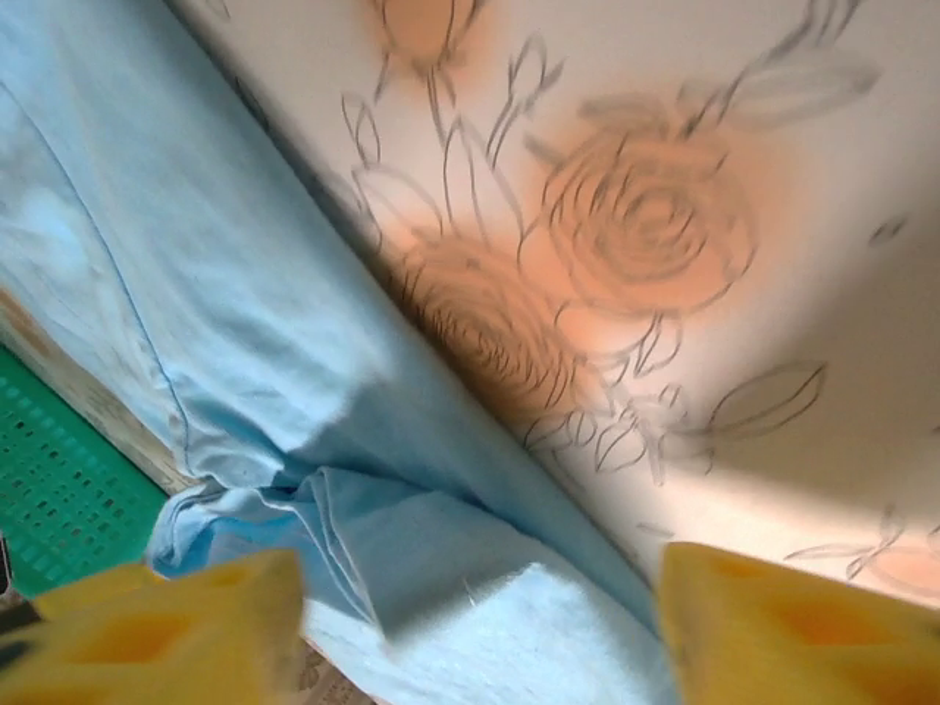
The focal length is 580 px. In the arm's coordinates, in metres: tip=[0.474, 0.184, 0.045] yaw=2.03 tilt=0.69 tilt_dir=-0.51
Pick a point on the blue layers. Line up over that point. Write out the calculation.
Blue layers: pixel (176, 294)
Spot straight below the gripper: (567, 441)
Gap right in the picture ≈ -0.094 m
Gap up in the picture ≈ 0.005 m
Picture right, in the arm's axes = (cos(yaw), sin(yaw)) = (cos(2.03), sin(2.03)) = (-0.443, 0.896)
Picture up, in the arm's axes = (-sin(yaw), cos(yaw)) = (-0.896, -0.443)
Move = gap right · picture right + gap up · picture up = -0.094 · (-0.443, 0.896) + 0.005 · (-0.896, -0.443) = (0.037, -0.086) m
New position = tip + move = (0.474, 0.184) + (0.037, -0.086) = (0.511, 0.098) m
Length of the move = √(0.037² + (-0.086)²) = 0.094 m
Lined up already (within 0.02 m)? 0.094 ≥ 0.02, so no
